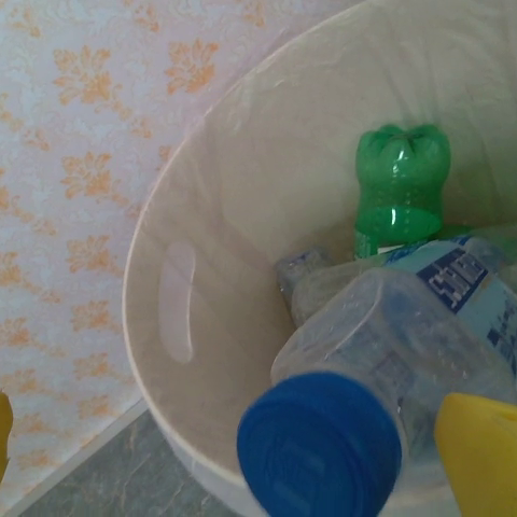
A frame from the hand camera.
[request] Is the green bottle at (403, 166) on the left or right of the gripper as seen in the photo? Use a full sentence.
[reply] Relative to the gripper, the green bottle at (403, 166) is on the right.
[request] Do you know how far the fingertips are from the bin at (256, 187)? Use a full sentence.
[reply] The Euclidean distance from the gripper fingertips to the bin is 255 mm.
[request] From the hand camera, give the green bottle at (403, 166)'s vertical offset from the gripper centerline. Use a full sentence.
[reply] In the gripper frame, the green bottle at (403, 166)'s up/down displacement from the approach line is 3 mm up.
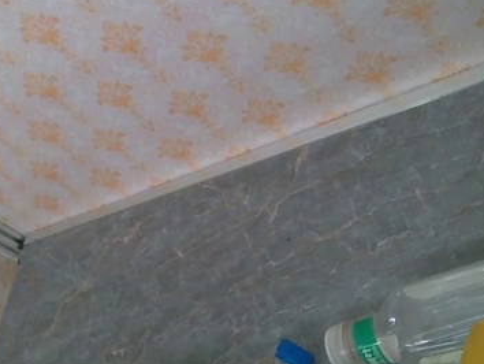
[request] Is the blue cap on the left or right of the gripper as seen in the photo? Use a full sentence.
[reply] Relative to the gripper, the blue cap is on the right.
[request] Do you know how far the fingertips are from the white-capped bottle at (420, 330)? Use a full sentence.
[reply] The Euclidean distance from the gripper fingertips to the white-capped bottle at (420, 330) is 368 mm.
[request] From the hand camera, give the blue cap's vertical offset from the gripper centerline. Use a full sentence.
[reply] In the gripper frame, the blue cap's up/down displacement from the approach line is 299 mm down.
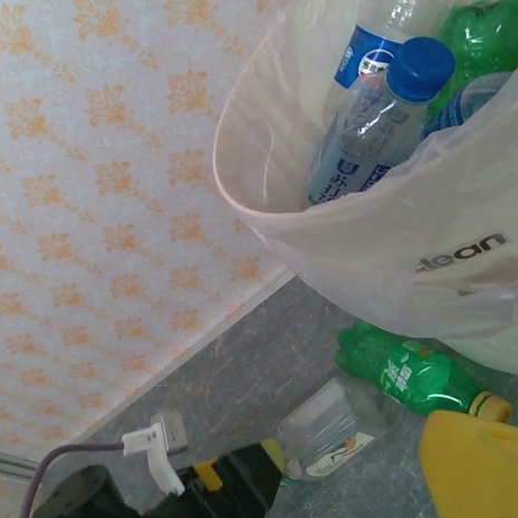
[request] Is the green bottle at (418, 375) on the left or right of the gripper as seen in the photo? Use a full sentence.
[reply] Relative to the gripper, the green bottle at (418, 375) is on the right.
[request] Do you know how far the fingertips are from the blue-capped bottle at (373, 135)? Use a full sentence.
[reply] The Euclidean distance from the gripper fingertips to the blue-capped bottle at (373, 135) is 246 mm.
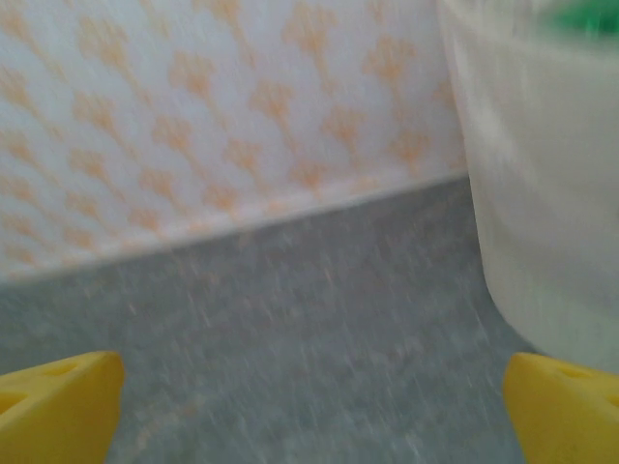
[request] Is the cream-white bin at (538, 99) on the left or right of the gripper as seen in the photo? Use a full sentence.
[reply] Relative to the gripper, the cream-white bin is on the right.
